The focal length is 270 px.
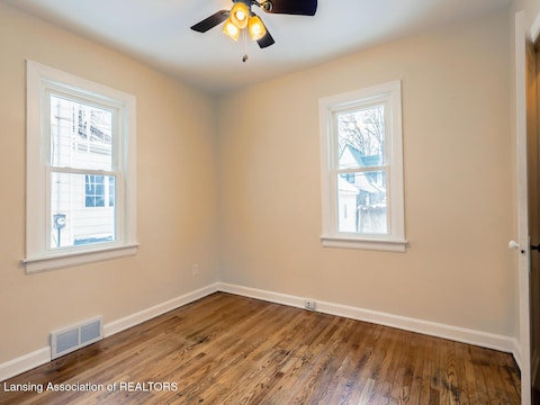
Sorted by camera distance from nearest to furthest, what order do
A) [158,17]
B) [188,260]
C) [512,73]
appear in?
[512,73]
[158,17]
[188,260]

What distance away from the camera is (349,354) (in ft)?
6.77

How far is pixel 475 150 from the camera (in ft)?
6.72

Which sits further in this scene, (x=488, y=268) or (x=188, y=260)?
(x=188, y=260)

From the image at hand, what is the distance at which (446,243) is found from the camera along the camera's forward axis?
219 centimetres

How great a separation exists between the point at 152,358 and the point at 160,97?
103 inches

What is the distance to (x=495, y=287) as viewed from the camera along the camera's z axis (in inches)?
77.9

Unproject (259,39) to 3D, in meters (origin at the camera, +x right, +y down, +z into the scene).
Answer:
(-0.07, -1.24, 2.04)

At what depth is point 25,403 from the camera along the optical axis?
178cm

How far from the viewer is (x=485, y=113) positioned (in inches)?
78.7

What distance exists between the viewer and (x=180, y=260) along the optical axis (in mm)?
3308

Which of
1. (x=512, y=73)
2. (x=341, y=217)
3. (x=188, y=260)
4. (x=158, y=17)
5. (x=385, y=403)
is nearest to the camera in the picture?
(x=385, y=403)

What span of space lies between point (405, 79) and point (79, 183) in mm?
3143

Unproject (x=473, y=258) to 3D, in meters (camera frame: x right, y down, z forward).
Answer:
(1.70, 0.46, 2.07)

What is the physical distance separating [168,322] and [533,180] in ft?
10.6

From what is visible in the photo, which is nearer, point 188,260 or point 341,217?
point 341,217

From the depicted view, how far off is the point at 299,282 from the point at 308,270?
0.20 meters

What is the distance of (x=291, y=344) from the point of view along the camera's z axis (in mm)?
2267

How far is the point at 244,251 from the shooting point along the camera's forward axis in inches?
139

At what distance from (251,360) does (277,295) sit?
3.80 feet

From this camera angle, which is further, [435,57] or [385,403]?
[435,57]

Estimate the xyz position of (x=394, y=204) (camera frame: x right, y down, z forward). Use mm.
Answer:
(1200, 14, 2445)

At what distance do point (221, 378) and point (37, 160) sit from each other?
2165 millimetres
